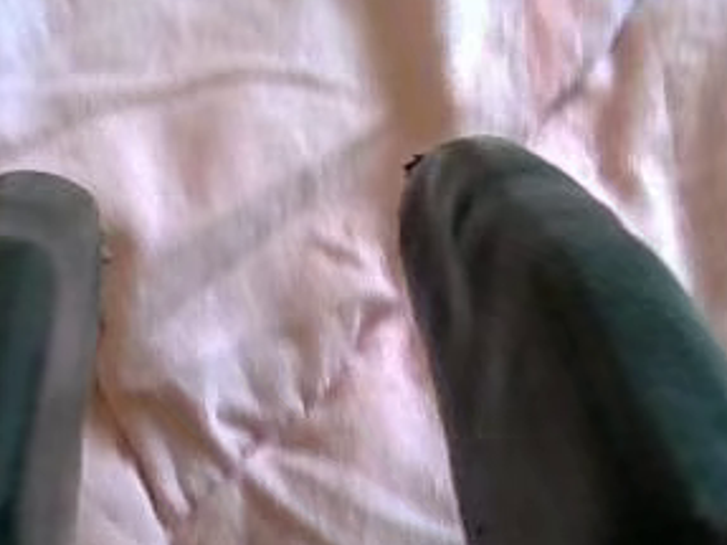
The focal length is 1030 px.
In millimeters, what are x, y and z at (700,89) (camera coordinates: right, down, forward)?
(52, -28, 168)

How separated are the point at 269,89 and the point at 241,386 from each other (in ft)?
0.145

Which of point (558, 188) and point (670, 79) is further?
point (670, 79)

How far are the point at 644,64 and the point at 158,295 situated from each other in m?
0.086

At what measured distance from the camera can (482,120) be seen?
156 millimetres

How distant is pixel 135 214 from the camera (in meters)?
0.140

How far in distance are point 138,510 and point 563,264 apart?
0.260ft

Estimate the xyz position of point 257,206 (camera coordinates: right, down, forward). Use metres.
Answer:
(-0.016, -0.009, 0.145)

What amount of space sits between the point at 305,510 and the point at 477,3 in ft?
0.266

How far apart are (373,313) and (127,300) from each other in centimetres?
3.5

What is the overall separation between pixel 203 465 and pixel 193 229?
0.033 metres

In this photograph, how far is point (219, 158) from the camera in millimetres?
145

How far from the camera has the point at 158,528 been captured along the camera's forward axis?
0.433ft

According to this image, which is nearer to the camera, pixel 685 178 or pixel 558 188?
pixel 558 188

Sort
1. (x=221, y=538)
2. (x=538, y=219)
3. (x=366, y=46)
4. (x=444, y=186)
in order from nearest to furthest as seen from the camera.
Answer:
(x=538, y=219) < (x=444, y=186) < (x=221, y=538) < (x=366, y=46)

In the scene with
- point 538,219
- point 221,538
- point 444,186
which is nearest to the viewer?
point 538,219

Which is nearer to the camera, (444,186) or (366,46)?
(444,186)

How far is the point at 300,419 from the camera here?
0.458ft

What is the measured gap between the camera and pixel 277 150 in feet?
0.485

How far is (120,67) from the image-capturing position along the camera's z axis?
0.474 ft

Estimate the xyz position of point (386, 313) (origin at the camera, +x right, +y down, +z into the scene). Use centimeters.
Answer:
(0.3, 0.6, 14.6)

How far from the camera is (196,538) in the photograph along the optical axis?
0.132 meters

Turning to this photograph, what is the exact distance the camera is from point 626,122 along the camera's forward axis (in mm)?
164
